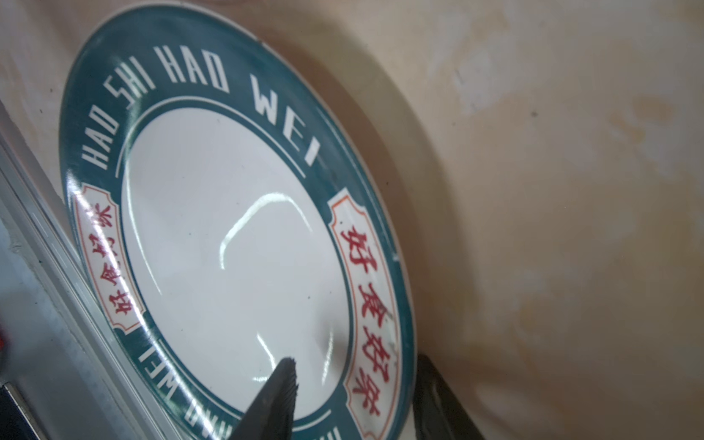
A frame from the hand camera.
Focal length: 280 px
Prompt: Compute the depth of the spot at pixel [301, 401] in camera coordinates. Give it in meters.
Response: ~0.122 meters

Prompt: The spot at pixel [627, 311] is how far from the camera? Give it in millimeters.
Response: ~67 millimeters

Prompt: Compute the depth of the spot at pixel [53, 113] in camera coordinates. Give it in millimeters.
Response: ~165 millimeters

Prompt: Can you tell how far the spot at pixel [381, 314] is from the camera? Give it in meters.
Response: ~0.080 meters

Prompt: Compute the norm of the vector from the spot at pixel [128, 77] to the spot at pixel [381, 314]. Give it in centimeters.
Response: ~12.1 centimeters

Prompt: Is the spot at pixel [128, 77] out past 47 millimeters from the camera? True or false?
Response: true

